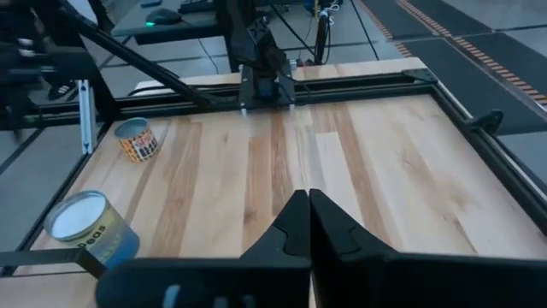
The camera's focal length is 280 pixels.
**Question:** wondering how long the orange-labelled can at <137, 139> is
**Answer:** 83 millimeters

**Question:** Could you tell me whether the orange-labelled can at <137, 139> would fit into a gap 30 millimeters wide?
**Answer:** no

**Question:** Does the orange-labelled can at <137, 139> or the pea can at <85, 227> sit farther from the camera?
**Answer:** the orange-labelled can

